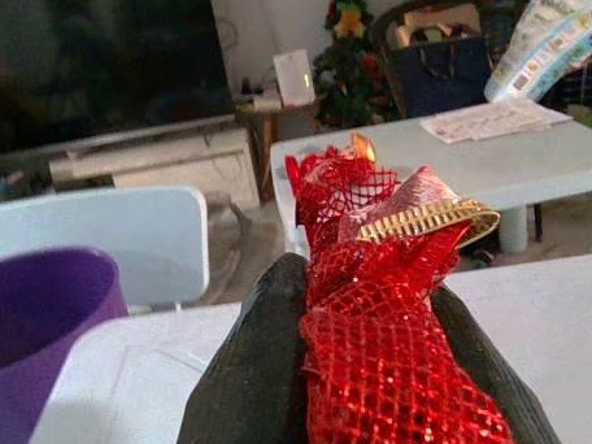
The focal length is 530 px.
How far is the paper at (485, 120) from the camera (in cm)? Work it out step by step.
Actual span ≈ 30.0 cm
Edges: (426, 130), (550, 110)
Span in pixels = sqrt((550 - 426)^2 + (130 - 110)^2) = 126 px
Depth = focal length * actual span / span in pixels = 530 * 30.0 / 126 = 126.2 cm
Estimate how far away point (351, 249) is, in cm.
7.1
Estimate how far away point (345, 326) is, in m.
0.062
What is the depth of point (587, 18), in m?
1.319
